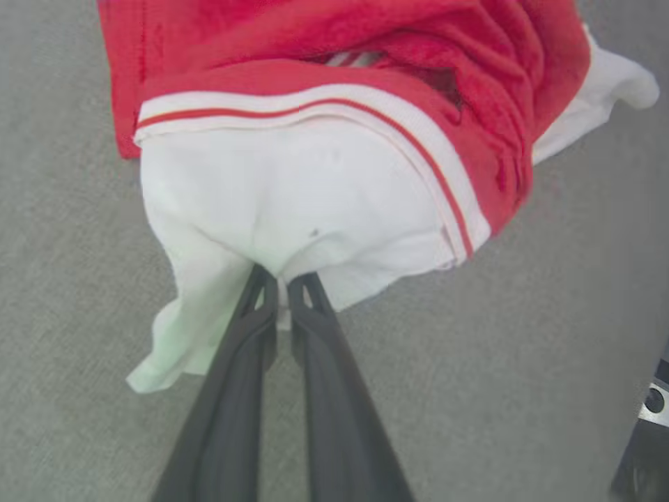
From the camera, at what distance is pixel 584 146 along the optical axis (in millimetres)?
212

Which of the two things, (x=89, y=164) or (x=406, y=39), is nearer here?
(x=406, y=39)

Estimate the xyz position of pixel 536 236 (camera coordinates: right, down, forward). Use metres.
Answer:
(0.110, -0.008, 0.197)

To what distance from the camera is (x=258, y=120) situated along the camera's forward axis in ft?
0.40

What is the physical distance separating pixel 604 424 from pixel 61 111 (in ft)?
1.14

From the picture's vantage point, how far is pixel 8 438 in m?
0.14

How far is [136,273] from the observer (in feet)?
0.53

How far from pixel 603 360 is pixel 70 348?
27.9 centimetres

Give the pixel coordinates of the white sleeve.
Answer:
(285,202)

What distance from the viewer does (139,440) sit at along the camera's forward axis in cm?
14.9

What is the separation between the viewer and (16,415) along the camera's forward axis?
0.475 feet

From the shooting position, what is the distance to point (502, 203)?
0.15 m

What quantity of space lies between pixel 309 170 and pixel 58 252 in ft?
0.47

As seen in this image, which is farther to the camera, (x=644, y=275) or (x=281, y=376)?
(x=644, y=275)

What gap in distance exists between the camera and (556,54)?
160 millimetres

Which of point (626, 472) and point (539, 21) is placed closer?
point (539, 21)

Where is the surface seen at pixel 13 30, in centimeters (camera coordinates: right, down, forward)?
(-20.8, -14.4, 18.8)

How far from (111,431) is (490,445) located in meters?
0.18
